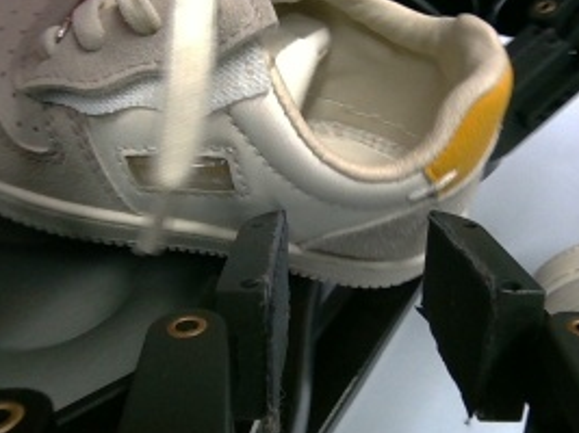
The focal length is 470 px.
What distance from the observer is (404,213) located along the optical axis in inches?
4.67

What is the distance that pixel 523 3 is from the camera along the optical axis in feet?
0.557

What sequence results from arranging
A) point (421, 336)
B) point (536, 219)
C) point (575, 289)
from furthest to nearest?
point (536, 219) → point (421, 336) → point (575, 289)

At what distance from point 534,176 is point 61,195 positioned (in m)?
0.298

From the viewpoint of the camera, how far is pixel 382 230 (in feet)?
0.408

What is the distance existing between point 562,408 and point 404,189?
2.46 inches

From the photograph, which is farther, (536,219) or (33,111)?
(536,219)

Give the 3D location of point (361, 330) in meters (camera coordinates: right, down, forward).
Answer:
(0.037, 0.058, 0.237)

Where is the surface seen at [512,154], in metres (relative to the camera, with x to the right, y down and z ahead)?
(0.162, -0.045, 0.330)

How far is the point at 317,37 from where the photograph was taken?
13.2 centimetres

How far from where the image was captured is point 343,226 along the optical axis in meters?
0.124

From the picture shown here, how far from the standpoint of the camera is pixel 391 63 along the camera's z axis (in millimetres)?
135

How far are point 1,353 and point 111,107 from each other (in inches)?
2.81

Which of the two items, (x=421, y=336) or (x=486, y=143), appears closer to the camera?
(x=486, y=143)

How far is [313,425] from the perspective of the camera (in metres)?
0.209

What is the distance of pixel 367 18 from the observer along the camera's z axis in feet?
0.423

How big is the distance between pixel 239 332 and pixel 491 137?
0.079 meters
